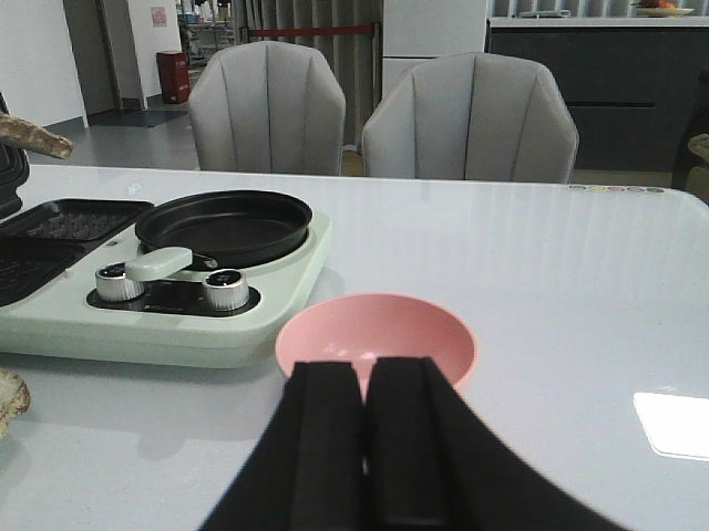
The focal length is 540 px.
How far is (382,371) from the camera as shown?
11.0 centimetres

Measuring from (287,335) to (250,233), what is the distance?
0.20 metres

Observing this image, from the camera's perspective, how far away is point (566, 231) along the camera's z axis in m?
0.69

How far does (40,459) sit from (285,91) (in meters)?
1.57

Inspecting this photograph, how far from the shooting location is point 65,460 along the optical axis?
0.35 metres

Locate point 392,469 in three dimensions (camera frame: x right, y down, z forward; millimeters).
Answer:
(6, 33, 83)

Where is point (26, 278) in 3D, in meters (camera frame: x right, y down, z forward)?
(-0.274, 0.021, 0.463)

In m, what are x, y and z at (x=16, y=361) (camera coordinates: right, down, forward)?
(-0.269, 0.087, 0.442)

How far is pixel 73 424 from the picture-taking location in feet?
1.24

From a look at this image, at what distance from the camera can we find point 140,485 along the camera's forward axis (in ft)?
1.08

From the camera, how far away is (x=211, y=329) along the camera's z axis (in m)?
0.38

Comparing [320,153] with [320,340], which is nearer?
[320,340]

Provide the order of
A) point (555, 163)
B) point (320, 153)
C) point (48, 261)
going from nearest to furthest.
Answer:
point (48, 261), point (555, 163), point (320, 153)

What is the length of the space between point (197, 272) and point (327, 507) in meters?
0.40

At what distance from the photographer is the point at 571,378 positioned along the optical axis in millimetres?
416

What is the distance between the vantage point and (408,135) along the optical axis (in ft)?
4.30

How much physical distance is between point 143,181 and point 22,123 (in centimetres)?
49.4

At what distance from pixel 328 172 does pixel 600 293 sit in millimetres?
1309

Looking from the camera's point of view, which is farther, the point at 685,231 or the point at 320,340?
the point at 685,231

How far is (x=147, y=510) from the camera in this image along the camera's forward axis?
314 mm

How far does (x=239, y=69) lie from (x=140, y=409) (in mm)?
1549

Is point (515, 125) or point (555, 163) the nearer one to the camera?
point (555, 163)

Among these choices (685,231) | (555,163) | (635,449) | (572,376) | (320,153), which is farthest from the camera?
(320,153)
